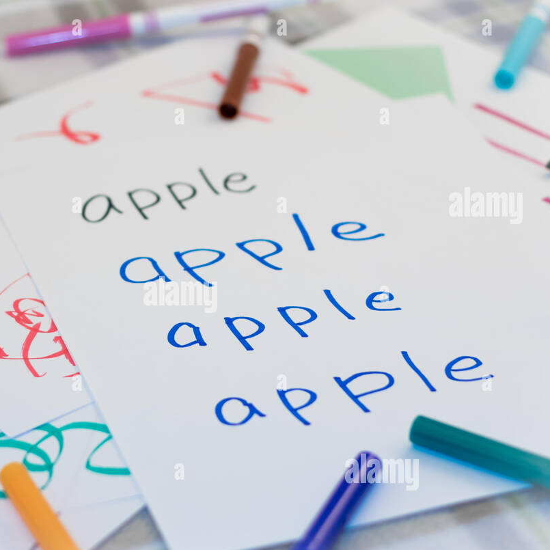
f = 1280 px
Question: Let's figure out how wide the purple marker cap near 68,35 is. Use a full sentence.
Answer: The span of the purple marker cap near 68,35 from edge to edge is 0.5 inches.

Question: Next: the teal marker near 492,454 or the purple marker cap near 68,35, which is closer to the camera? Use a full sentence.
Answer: Of the teal marker near 492,454 and the purple marker cap near 68,35, the one in front from the camera's view is the teal marker.

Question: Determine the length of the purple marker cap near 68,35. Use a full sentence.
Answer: The longest visible dimension of the purple marker cap near 68,35 is 2.8 inches.

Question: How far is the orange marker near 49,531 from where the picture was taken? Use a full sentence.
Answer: The orange marker near 49,531 has a depth from the camera of 18.0 inches.

